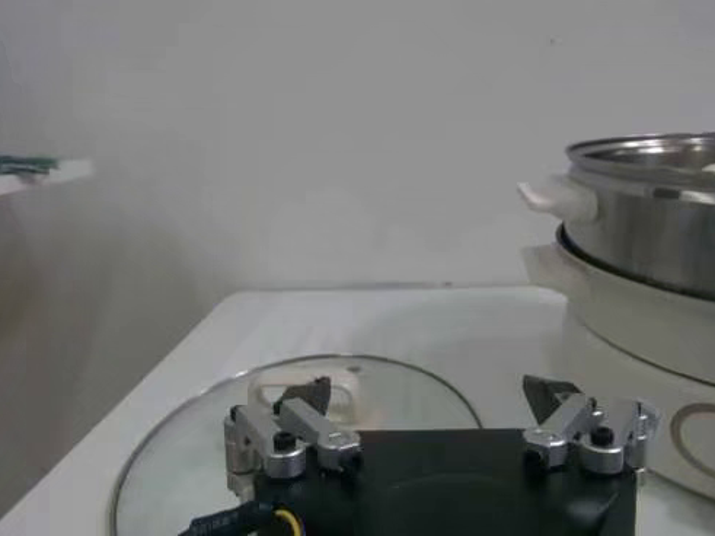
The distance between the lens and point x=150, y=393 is 0.496 m.
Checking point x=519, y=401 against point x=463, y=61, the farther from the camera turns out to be point x=463, y=61.
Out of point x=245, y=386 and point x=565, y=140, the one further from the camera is point x=565, y=140.
